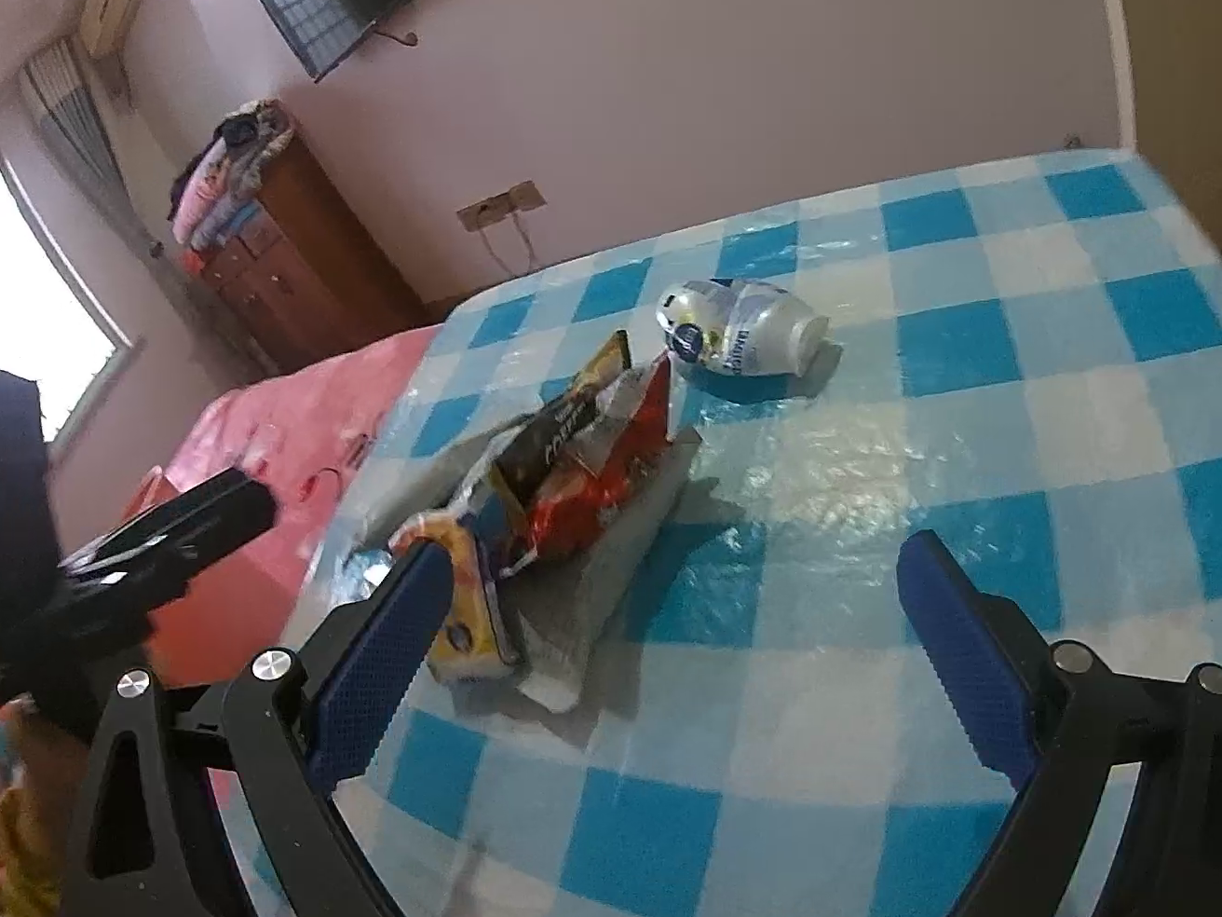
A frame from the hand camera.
Question: Is it the white bottle or the blue checked cloth that's farther from the camera? Reply in plain English.
Answer: Looks like the white bottle.

Question: The white bottle length (centimeters)? Reply in plain English.
Answer: Somewhere around 8.8 centimetres.

